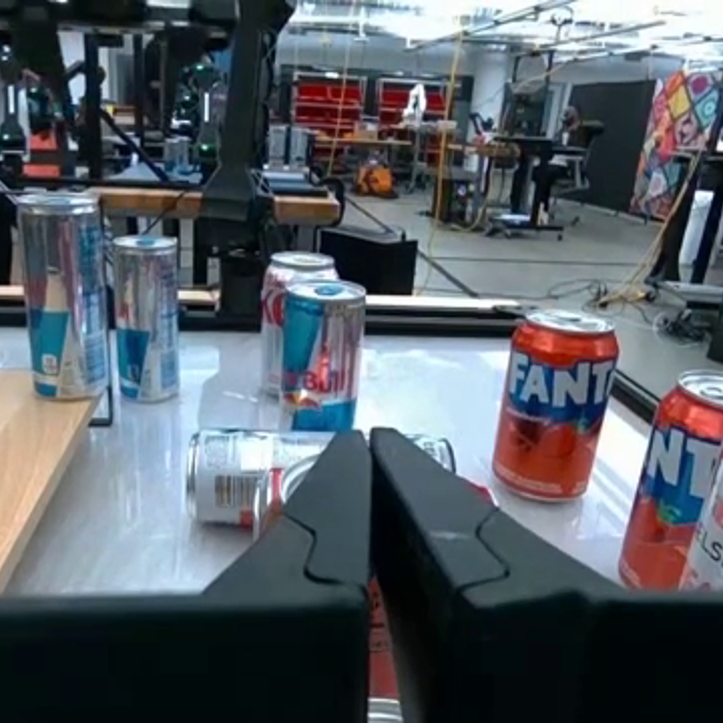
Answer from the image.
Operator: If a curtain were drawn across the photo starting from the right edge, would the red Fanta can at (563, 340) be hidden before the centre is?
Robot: yes
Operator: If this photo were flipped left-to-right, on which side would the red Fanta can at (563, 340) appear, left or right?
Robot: left
